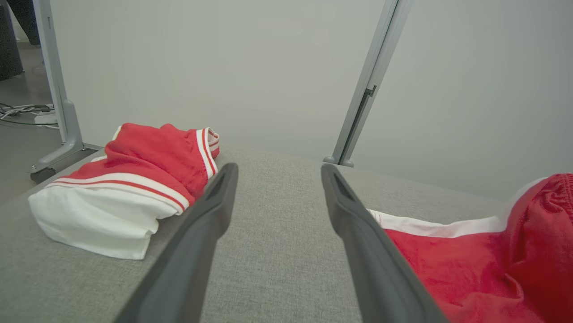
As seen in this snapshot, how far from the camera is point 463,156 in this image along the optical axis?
732mm

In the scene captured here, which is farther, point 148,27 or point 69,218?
point 148,27

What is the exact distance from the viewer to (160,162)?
225mm

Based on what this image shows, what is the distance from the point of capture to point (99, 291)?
0.172m

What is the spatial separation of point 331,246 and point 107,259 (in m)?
0.223

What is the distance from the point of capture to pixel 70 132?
2.653 ft

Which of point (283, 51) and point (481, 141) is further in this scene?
point (481, 141)

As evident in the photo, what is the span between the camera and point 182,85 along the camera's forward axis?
2.314 feet

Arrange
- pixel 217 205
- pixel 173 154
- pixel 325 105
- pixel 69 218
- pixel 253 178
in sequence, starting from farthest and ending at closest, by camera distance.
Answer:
pixel 325 105 > pixel 253 178 > pixel 173 154 > pixel 69 218 > pixel 217 205

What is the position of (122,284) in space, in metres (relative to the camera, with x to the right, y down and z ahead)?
(-0.139, 0.109, 0.180)

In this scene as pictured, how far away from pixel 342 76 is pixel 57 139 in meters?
1.250

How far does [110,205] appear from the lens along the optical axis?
0.187 meters

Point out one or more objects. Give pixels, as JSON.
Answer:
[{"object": "garment", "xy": [470, 255]}]

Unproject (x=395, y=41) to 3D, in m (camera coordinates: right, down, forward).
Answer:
(0.308, -0.320, 0.600)

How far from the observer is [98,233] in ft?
0.607

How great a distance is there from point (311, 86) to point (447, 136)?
47.5cm

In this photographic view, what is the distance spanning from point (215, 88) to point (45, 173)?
0.668 meters

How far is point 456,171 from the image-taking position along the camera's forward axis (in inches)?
29.95
